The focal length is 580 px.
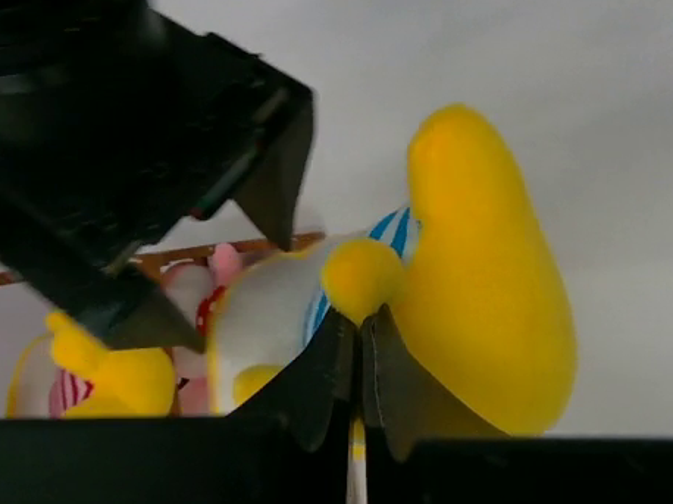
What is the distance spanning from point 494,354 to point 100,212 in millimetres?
111

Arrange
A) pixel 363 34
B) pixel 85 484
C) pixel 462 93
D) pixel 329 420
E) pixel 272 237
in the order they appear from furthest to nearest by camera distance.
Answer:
pixel 363 34 → pixel 462 93 → pixel 272 237 → pixel 329 420 → pixel 85 484

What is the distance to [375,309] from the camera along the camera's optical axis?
13.3cm

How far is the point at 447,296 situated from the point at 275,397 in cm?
7.5

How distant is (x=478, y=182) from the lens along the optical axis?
0.500 feet

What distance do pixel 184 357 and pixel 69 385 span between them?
0.09 meters

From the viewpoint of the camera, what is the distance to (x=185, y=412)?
49.0 centimetres

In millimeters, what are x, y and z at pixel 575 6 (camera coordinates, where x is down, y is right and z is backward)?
(-151, 147, -344)

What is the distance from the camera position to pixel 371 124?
1.507 ft

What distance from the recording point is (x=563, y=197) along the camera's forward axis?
0.37 m

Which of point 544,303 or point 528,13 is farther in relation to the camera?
point 528,13

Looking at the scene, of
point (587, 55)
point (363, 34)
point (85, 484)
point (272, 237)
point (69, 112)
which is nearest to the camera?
point (85, 484)

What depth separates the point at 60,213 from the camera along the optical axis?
0.500ft

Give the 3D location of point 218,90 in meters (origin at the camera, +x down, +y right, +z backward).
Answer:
(-0.048, -0.035, -0.172)

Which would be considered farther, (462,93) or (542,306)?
(462,93)

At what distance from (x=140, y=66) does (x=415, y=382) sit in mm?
118

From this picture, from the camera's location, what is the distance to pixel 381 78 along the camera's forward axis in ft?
1.46

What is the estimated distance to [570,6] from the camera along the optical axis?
1.134 feet

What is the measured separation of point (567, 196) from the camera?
36.5 centimetres

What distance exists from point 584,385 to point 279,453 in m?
0.39

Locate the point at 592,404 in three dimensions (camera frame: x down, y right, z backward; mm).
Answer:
(102, 170, -375)

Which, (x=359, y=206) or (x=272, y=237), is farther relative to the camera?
(x=359, y=206)

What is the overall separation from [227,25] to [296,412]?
541 mm
